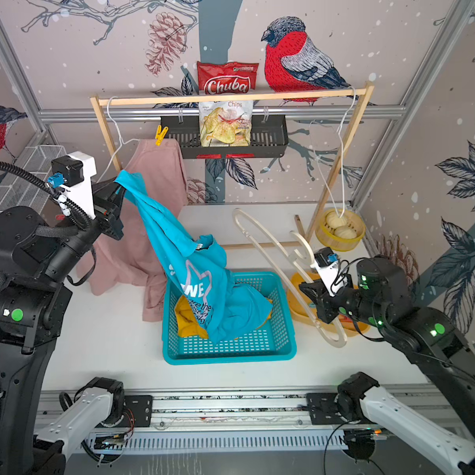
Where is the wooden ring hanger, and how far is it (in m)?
(302, 255), 0.609 m
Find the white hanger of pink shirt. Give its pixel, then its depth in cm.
(108, 99), 61.0 cm
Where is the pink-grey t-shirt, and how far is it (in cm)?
(136, 262), 91.1 cm
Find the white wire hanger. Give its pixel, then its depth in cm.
(312, 122), 102.1 cm
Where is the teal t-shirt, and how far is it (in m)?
(200, 274), 0.698 m
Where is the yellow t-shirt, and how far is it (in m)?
(189, 325), 0.857 m
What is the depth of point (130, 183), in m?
0.496
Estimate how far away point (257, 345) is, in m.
0.858
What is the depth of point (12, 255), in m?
0.320
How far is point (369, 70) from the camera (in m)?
0.879
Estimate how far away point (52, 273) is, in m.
0.398
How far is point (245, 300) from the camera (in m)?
0.844
